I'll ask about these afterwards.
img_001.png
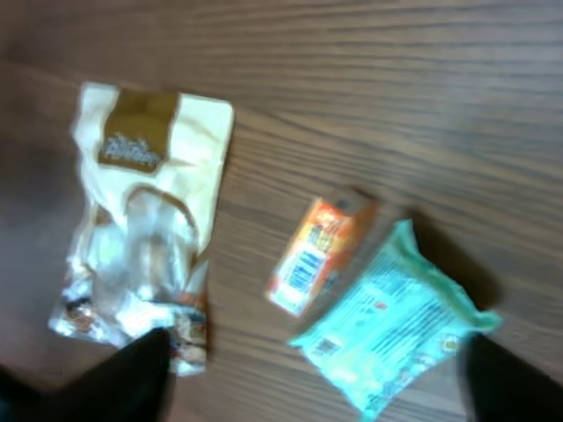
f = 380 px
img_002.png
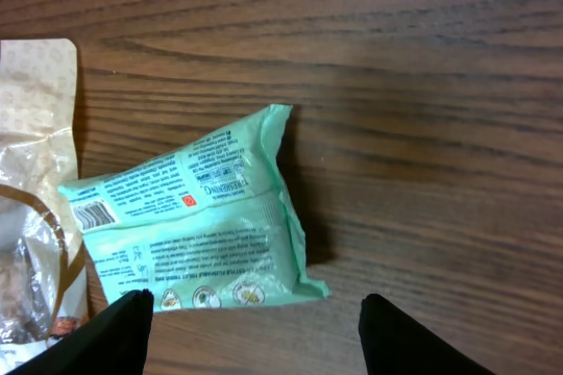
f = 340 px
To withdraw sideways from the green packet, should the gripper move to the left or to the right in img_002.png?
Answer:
right
